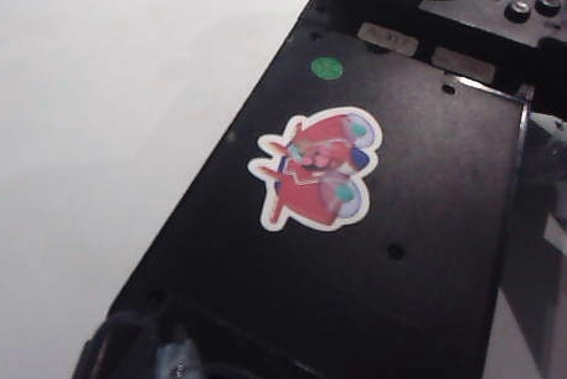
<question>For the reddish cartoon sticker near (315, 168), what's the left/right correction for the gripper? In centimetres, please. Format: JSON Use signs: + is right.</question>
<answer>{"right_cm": 3.6}</answer>
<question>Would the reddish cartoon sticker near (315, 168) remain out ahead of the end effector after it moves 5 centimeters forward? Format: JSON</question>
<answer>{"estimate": true}</answer>
